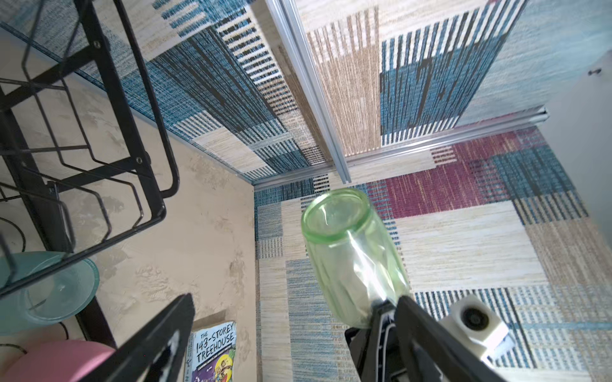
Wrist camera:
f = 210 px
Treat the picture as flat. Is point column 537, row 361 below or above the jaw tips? below
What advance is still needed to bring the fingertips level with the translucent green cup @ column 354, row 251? roughly 6.7 centimeters
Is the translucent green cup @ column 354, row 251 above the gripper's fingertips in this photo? yes
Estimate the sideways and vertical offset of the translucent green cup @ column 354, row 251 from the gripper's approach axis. right: 4.6 centimeters and down: 3.2 centimeters
